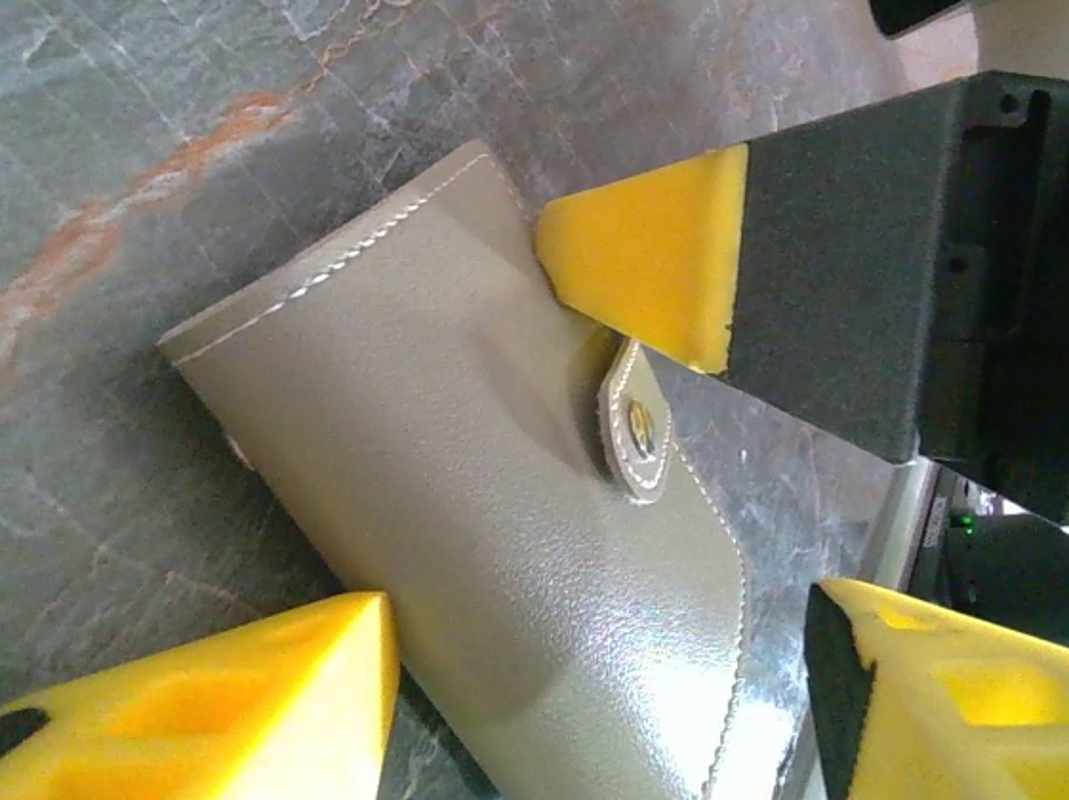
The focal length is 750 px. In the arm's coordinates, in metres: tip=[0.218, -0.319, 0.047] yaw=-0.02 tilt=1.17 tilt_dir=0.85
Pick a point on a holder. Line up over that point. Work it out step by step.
Holder: pixel (475, 515)
Where the gripper would land: (530, 621)
Offset right in the picture ~ -0.010 m
Offset up in the picture ~ 0.013 m
Picture right, in the arm's axes = (cos(yaw), sin(yaw)) = (cos(-0.02), sin(-0.02)) = (1.000, -0.020)
Picture up, in the arm's axes = (-sin(yaw), cos(yaw)) = (0.020, 1.000)
Move = offset right * picture right + offset up * picture up = -0.010 * (1.000, -0.020) + 0.013 * (0.020, 1.000) = (-0.010, 0.013) m
Target = tip + move = (0.218, -0.319) + (-0.010, 0.013) = (0.208, -0.306) m
Distance to move = sqrt((-0.010)**2 + 0.013**2) = 0.016 m
Already lined up (within 0.02 m)? 0.016 < 0.02, so yes
